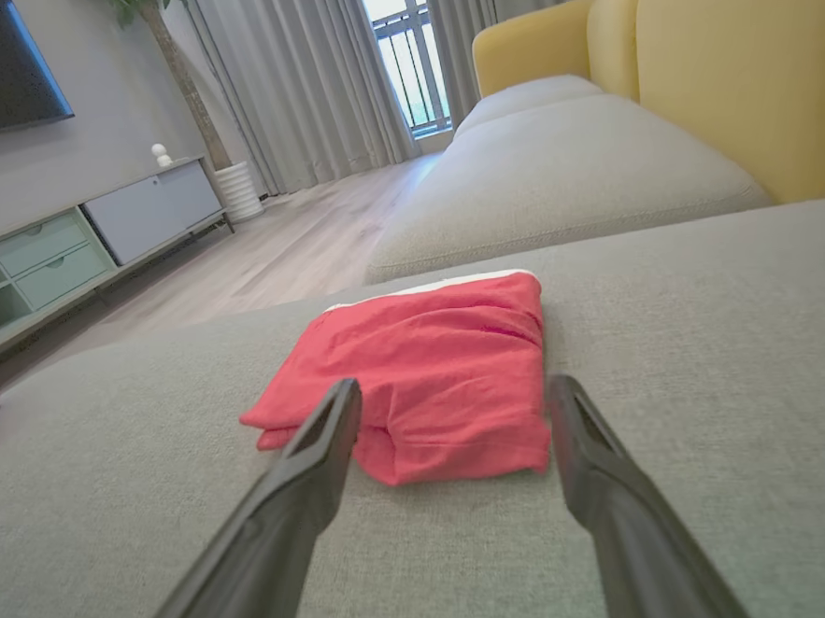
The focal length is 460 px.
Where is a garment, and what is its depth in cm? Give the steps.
Position in the image: (435, 344)
Edge pixels: (262, 394), (542, 370)
Span in the image = sqrt((542 - 262)**2 + (394 - 370)**2) = 281 px
Real span ~ 15.5 cm
Depth = focal length * real span / span in the image = 460 * 15.5 / 281 = 25.4 cm
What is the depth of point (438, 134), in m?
3.589
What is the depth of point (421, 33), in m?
3.324
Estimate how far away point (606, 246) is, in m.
0.394
